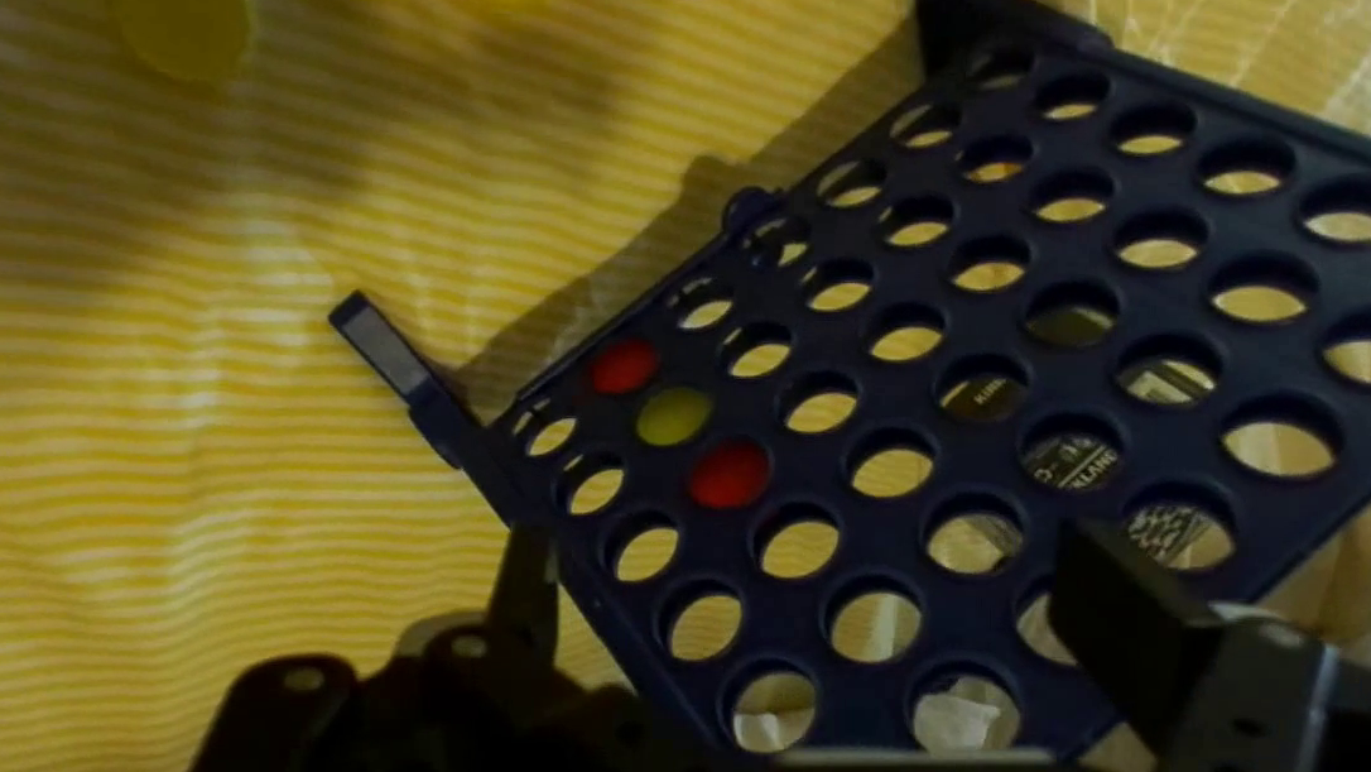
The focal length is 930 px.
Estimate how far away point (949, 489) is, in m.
0.249
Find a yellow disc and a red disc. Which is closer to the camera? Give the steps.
Yellow disc: at (181, 10), depth ≈ 23.6 cm
Red disc: at (730, 471), depth ≈ 28.0 cm
Comparison: 23.6 < 28.0
Closer: yellow disc
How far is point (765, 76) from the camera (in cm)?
34.9
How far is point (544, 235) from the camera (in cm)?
34.1
